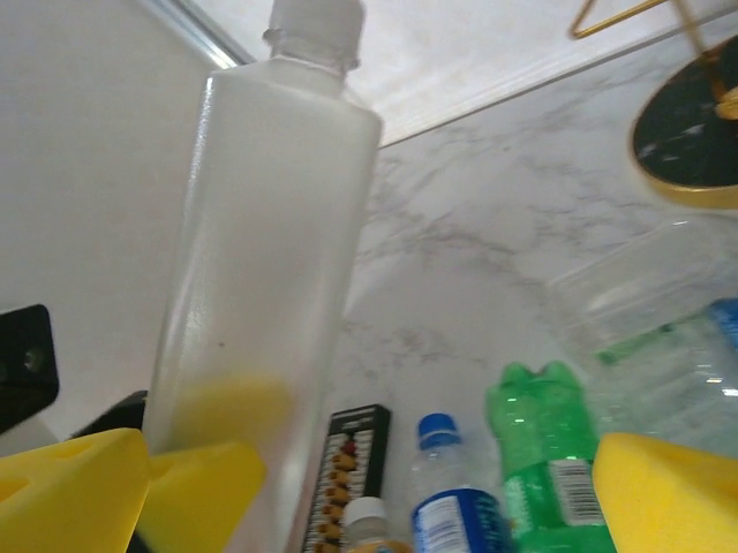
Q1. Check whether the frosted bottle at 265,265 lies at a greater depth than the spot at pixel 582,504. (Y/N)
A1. N

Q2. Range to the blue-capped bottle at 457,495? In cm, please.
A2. Around 26.6 cm.

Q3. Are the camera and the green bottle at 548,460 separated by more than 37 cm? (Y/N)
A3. N

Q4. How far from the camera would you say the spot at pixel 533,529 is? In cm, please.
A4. 21.8 cm, roughly.

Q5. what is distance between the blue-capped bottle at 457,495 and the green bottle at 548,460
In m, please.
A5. ~0.064 m

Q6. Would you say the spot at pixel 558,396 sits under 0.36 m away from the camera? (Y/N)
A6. Y

